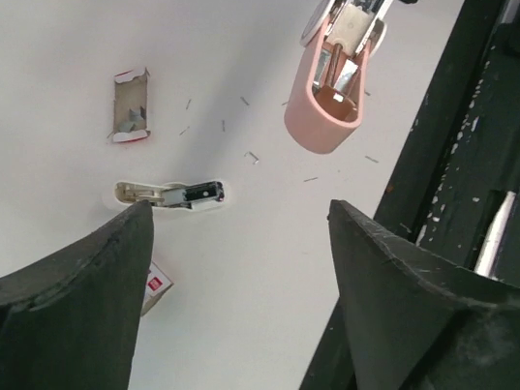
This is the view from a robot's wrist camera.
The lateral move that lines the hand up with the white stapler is 7.0 centimetres to the left.
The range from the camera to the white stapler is 37.8 centimetres.
